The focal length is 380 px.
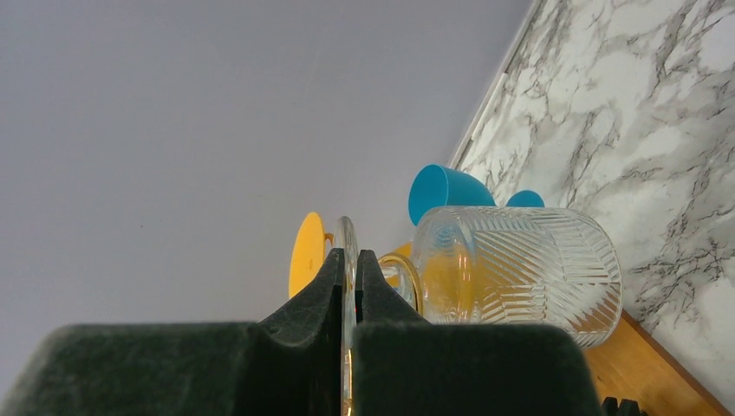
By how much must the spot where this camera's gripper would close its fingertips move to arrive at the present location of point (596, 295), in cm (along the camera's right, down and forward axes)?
(10.8, 1.9, 1.9)

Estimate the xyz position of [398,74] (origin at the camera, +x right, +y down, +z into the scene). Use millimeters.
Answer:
(46, -217, 603)

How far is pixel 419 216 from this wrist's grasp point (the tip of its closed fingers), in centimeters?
34.7

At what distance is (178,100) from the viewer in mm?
524

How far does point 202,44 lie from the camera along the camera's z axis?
49.8cm

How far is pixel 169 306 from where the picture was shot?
71.0 centimetres

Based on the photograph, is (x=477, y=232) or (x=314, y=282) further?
(x=477, y=232)

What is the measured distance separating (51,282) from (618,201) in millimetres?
832

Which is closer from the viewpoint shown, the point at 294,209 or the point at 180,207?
the point at 180,207

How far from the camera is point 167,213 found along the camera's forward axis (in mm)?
607

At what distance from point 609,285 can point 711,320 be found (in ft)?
0.824

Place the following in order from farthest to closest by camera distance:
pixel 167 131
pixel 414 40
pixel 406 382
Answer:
pixel 414 40 > pixel 167 131 > pixel 406 382

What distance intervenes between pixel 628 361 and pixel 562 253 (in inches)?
10.98

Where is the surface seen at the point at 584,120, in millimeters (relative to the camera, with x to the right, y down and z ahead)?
(271, -112, 470)

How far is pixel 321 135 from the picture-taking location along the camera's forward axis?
2.033 ft

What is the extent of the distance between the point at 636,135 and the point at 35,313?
92.7 centimetres

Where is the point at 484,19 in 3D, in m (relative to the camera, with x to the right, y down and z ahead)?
(0.184, -0.303, 0.595)

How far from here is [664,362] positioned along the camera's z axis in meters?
0.333

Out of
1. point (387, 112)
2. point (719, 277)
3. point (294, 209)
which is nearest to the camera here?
point (719, 277)

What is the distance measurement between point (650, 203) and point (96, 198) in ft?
2.363

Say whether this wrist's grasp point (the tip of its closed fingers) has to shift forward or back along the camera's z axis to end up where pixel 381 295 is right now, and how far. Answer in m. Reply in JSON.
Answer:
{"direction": "back", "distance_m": 0.054}

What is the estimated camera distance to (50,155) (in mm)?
509

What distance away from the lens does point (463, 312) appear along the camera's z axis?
15.9 centimetres

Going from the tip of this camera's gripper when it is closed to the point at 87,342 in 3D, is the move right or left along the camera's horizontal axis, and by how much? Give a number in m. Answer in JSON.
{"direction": "left", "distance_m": 0.019}

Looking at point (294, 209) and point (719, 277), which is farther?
point (294, 209)

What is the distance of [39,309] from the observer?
2.072 ft

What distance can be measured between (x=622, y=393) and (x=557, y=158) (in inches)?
11.11
